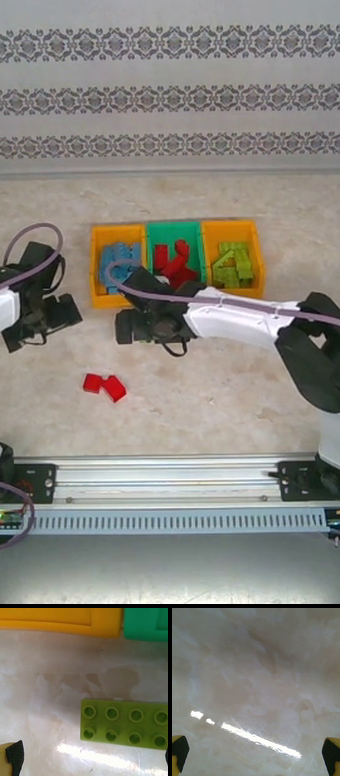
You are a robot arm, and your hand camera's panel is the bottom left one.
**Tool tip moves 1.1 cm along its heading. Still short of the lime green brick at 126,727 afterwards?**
Yes.

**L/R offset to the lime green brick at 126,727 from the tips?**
The arm's lateral step to align the jaws with the lime green brick at 126,727 is 23 mm right.

